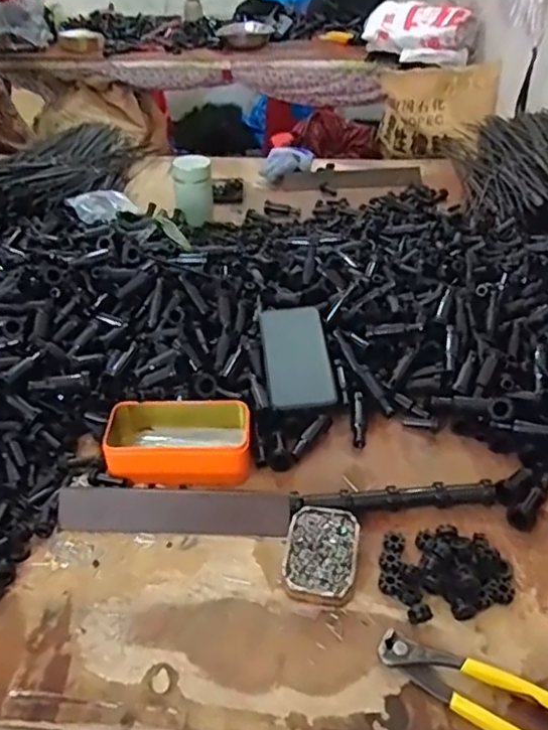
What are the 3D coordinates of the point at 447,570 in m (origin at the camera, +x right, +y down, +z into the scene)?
(0.143, 0.170, 0.513)

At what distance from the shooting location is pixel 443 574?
51.3 centimetres

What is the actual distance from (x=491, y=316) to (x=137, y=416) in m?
0.426

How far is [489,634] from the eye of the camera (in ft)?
1.610

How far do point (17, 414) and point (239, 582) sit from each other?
321mm

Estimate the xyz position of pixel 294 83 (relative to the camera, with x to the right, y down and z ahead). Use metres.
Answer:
(0.070, -0.997, 2.208)

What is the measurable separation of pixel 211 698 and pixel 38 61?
244.5 centimetres

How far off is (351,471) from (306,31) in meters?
2.143

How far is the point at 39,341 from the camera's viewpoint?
701 millimetres

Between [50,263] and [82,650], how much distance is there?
0.501 m

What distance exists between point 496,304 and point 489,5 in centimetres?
178.4

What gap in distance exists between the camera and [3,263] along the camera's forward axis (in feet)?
2.851

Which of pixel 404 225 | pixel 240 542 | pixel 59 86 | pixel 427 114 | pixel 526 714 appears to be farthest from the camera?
pixel 59 86

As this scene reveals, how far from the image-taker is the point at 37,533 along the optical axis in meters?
0.559

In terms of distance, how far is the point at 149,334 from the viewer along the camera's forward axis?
761 millimetres

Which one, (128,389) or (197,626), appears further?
(128,389)

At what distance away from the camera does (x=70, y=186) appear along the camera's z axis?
3.462ft

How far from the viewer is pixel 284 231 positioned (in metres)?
1.030

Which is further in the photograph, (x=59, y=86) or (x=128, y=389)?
(x=59, y=86)

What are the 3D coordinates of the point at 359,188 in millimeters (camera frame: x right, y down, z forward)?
(157, -329, 1166)

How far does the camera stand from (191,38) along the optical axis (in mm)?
2282

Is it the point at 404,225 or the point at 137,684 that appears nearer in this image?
the point at 137,684

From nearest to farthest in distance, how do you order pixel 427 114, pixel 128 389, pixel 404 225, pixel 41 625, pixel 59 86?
pixel 41 625, pixel 128 389, pixel 404 225, pixel 427 114, pixel 59 86
